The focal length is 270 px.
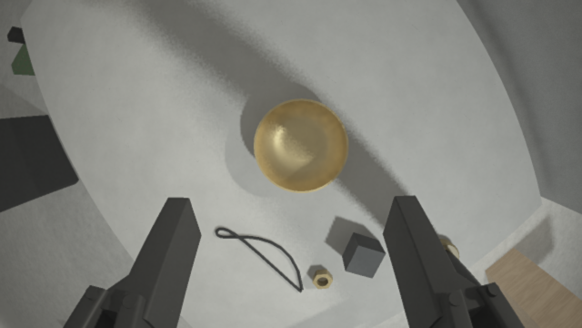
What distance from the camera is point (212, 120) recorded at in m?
0.43

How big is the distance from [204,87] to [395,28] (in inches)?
12.82

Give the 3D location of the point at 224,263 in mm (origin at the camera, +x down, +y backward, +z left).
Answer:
(184, -474, 124)

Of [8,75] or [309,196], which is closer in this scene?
[309,196]

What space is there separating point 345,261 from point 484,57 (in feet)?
1.44

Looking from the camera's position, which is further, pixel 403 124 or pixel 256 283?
pixel 256 283

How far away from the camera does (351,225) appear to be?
0.45 m

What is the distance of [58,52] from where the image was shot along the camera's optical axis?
418 millimetres

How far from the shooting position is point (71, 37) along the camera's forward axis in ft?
1.35

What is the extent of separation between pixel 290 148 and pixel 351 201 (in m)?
0.13

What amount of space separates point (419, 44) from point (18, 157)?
195.2 centimetres

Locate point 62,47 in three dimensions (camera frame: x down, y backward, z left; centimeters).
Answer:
(-25.6, -41.6, 50.5)

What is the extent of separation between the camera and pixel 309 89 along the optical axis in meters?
0.41

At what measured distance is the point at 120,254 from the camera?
1.56 m

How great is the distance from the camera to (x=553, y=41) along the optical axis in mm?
237

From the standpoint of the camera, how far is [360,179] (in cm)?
43.1

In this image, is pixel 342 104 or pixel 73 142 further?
pixel 73 142
